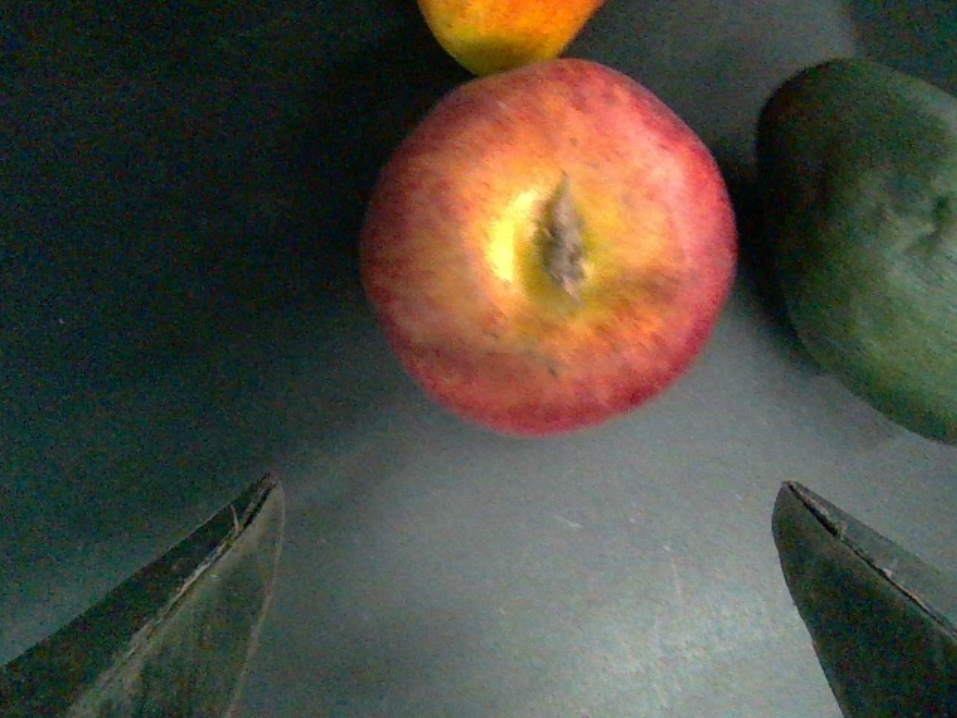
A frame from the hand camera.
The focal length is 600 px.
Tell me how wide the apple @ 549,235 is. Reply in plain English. The apple @ 549,235 has a width of 0.066 meters.
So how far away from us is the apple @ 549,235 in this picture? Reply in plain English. The camera depth at the apple @ 549,235 is 0.096 meters.
